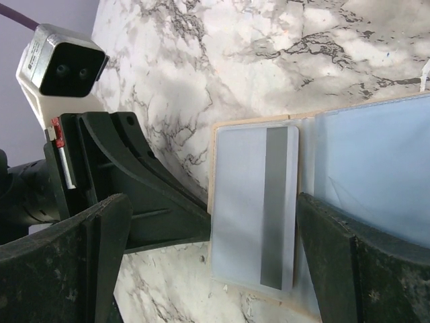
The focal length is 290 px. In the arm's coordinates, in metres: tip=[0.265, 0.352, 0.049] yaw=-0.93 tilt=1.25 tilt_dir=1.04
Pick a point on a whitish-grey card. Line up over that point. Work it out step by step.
Whitish-grey card: pixel (259, 209)
Spot straight below the gripper: (251, 202)
Error right in the picture ~ 0.004 m
Error up in the picture ~ -0.004 m
Picture right, in the arm's axes = (cos(yaw), sin(yaw)) = (cos(-0.93), sin(-0.93)) = (0.598, -0.802)
Picture up, in the arm's axes = (-sin(yaw), cos(yaw)) = (0.802, 0.598)
Move = error right * picture right + error up * picture up = 0.004 * (0.598, -0.802) + (-0.004) * (0.802, 0.598) = (-0.001, -0.006) m
New position = tip + move = (0.265, 0.352) + (-0.001, -0.006) = (0.264, 0.346) m
Distance to move = sqrt((-0.001)**2 + (-0.006)**2) = 0.006 m
Already lined up (within 0.02 m)? 0.006 < 0.02, so yes
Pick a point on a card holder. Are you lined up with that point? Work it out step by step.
Card holder: pixel (406, 154)
Spot straight below the gripper: (251, 202)
Error right in the picture ~ 0.081 m
Error up in the picture ~ 0.013 m
Picture right, in the arm's axes = (cos(yaw), sin(yaw)) = (cos(-0.93), sin(-0.93)) = (0.598, -0.802)
Picture up, in the arm's axes = (-sin(yaw), cos(yaw)) = (0.802, 0.598)
Move = error right * picture right + error up * picture up = 0.081 * (0.598, -0.802) + 0.013 * (0.802, 0.598) = (0.059, -0.057) m
New position = tip + move = (0.265, 0.352) + (0.059, -0.057) = (0.324, 0.295) m
Distance to move = sqrt(0.059**2 + (-0.057)**2) = 0.082 m
Lined up (within 0.02 m)? 0.082 >= 0.02, so no
